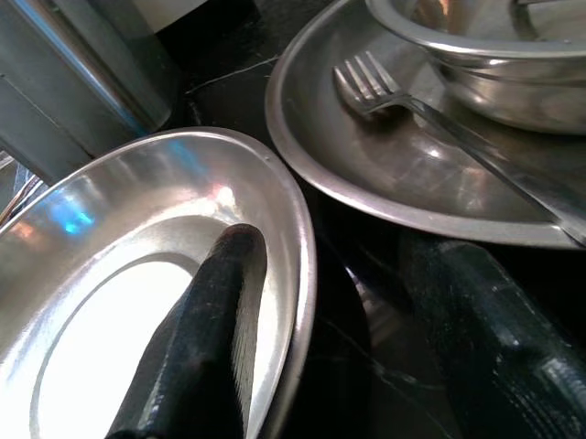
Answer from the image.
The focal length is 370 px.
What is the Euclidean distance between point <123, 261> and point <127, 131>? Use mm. 86 mm.
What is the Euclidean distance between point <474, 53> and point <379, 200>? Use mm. 45 mm.
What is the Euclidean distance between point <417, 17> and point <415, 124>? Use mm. 40 mm.
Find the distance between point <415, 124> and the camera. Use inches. 5.9 in.
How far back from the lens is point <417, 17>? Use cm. 13.6 cm.
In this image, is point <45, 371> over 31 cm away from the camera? No.
